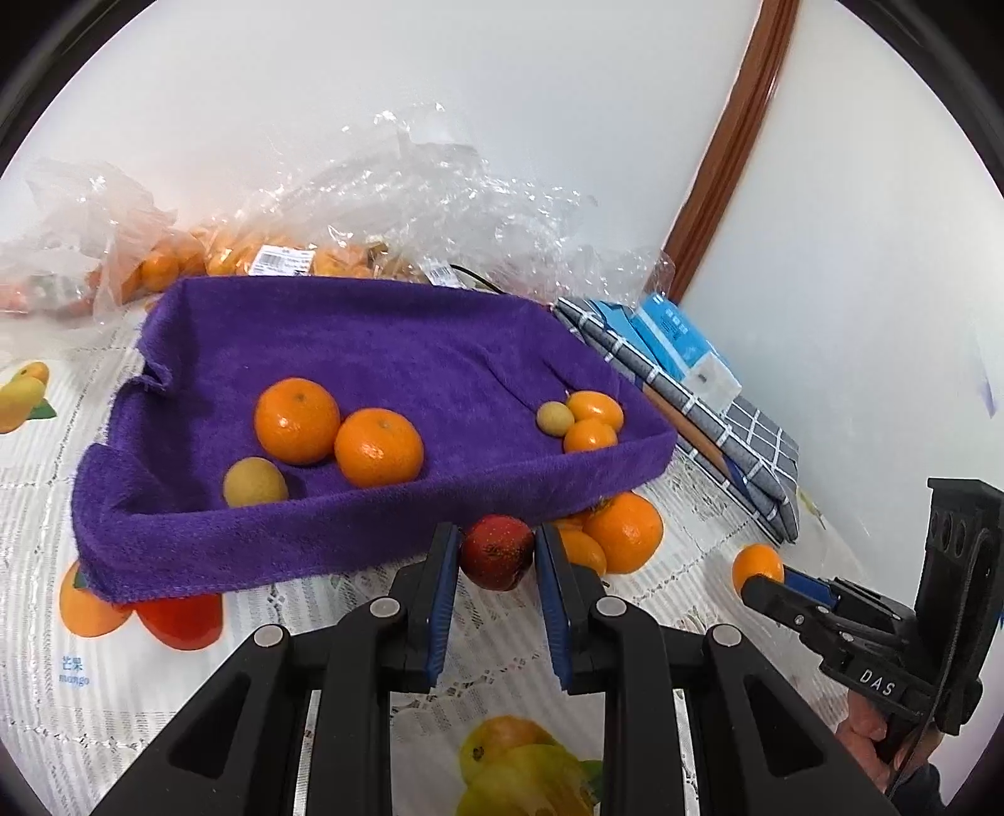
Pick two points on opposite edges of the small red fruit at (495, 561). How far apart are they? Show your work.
Actual size ≈ 2.4 cm
Opposite edges: (492, 591), (500, 515)
Size in pixels = sqrt((500 - 492)^2 + (591 - 515)^2) = 76 px
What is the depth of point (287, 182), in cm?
29.8
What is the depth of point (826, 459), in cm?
47.0
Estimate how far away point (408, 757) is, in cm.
9.3
